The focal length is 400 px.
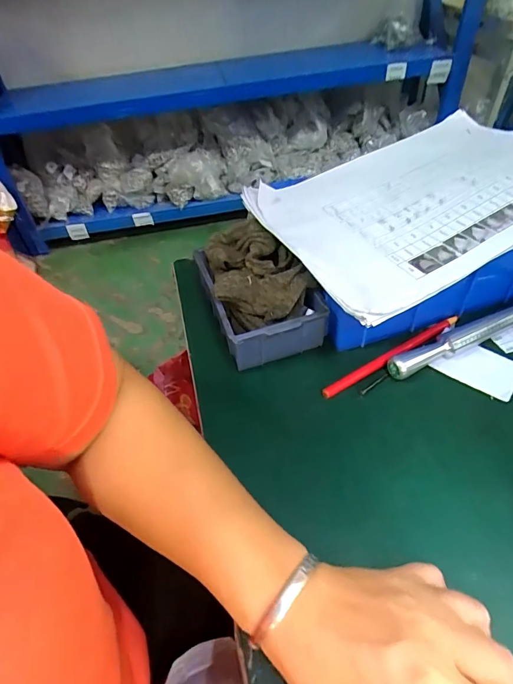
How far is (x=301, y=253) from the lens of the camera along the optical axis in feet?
1.19

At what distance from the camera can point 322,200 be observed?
425 millimetres

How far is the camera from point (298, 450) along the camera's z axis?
33.7 cm

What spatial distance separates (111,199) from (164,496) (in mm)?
2329

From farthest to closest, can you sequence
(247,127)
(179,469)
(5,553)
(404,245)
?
(247,127) → (404,245) → (179,469) → (5,553)

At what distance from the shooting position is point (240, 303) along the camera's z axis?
15.15 inches

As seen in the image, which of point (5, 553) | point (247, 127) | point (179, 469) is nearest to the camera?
point (5, 553)

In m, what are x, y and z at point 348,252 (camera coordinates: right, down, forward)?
(0.081, -0.079, 0.354)

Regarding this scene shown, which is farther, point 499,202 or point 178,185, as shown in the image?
point 178,185

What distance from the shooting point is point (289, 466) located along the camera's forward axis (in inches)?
12.97

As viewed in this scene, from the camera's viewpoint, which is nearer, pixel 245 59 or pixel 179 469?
pixel 179 469

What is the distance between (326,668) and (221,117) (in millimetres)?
2272

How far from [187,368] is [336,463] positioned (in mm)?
521

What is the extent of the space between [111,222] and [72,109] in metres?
0.81

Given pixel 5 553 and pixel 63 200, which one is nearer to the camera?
pixel 5 553

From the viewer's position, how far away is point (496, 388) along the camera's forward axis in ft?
1.18

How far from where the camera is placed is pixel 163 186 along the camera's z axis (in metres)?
2.22

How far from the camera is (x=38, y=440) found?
20.9cm

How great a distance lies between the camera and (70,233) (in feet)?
7.16

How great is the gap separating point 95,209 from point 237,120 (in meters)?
0.93

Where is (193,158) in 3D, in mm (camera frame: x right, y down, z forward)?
(-329, -950, 2098)

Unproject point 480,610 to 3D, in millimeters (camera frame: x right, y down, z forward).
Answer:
(122, 146, 219)

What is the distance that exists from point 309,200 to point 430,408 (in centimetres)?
24.0
